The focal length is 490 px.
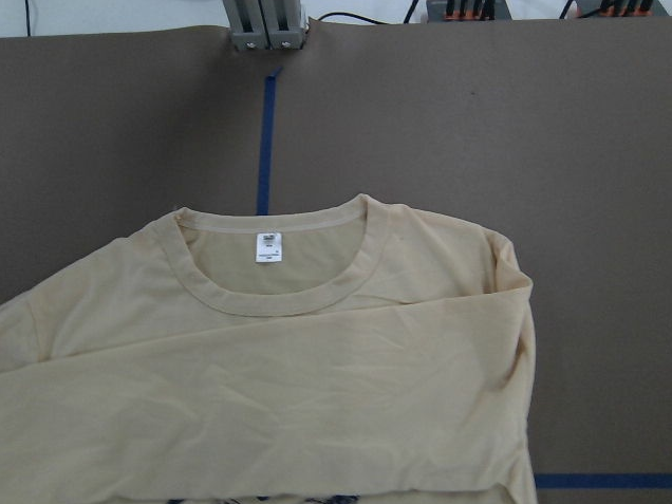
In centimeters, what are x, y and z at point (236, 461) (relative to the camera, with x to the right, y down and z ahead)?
(-7.3, 15.4, 35.9)

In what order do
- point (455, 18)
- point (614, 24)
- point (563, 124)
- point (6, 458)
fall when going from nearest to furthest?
point (6, 458) → point (563, 124) → point (614, 24) → point (455, 18)

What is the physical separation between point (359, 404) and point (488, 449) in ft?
0.325

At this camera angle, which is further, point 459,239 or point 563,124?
point 563,124

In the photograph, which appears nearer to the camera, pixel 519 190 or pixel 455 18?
pixel 519 190

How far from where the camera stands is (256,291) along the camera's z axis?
0.397 m

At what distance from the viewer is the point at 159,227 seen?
41.4 cm

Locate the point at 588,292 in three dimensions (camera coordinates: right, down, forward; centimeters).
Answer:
(19.9, 3.2, 38.6)

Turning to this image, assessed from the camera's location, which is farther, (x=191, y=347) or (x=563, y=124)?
(x=563, y=124)

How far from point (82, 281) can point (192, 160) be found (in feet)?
0.451

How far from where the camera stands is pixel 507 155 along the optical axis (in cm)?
42.3

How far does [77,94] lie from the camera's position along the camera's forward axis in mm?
461

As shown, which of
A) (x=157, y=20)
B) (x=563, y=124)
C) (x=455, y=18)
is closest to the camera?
(x=563, y=124)

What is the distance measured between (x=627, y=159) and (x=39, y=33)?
67.9 centimetres

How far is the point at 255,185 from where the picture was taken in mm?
425

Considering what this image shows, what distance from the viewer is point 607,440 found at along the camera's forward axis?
0.355 m

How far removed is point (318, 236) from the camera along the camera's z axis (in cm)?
40.9

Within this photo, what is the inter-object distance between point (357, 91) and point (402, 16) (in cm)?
21.4

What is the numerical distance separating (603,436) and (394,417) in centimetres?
15.2

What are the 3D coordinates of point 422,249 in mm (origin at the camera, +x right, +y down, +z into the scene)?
(71, -2, 401)

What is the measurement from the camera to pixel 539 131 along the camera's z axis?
1.404 ft

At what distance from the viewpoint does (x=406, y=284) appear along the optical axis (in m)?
0.394

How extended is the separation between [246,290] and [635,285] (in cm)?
31.0
